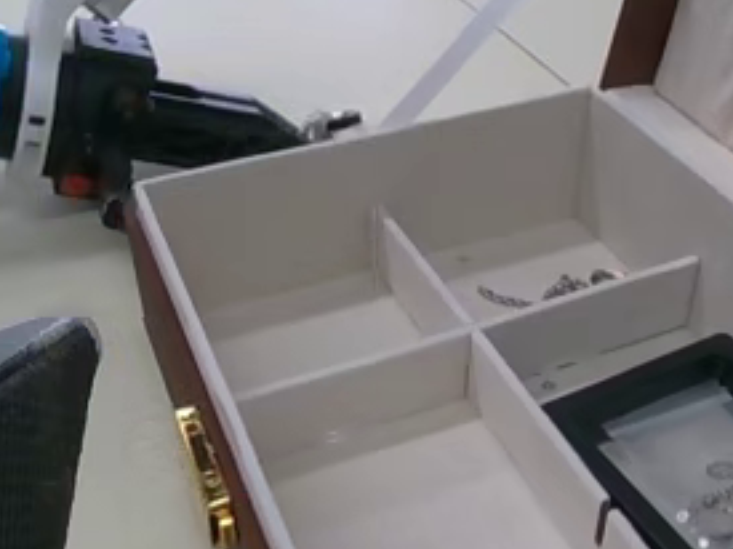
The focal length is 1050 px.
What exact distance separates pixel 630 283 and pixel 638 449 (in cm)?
5.4

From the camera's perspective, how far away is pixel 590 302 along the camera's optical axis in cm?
30.9

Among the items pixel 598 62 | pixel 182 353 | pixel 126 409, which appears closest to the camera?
pixel 182 353

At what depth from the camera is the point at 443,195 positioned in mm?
352

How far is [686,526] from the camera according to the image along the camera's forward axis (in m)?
0.260

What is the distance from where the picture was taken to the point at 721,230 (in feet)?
1.002

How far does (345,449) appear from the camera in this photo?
0.292 meters

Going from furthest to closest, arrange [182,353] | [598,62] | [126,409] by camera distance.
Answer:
[598,62] > [126,409] > [182,353]

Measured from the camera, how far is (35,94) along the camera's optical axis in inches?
14.33

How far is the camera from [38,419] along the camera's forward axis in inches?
3.35

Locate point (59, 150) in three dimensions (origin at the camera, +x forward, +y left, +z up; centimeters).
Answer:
(37.7, 11.1, 4.4)

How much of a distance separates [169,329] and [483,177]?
0.406 feet

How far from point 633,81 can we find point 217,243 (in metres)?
0.156

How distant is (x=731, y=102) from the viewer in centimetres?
32.9

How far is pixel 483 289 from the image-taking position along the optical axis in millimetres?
349

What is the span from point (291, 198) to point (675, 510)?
150mm

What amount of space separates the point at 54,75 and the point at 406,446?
0.183 m

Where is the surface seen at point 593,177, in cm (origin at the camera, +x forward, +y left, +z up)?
(36.3, -7.9, 3.4)

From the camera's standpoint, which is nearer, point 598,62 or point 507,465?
point 507,465

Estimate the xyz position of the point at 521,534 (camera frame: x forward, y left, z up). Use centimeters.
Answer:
(26.9, -4.0, -6.8)

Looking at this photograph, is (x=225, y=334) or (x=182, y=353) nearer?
(x=182, y=353)

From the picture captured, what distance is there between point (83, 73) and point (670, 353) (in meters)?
0.220
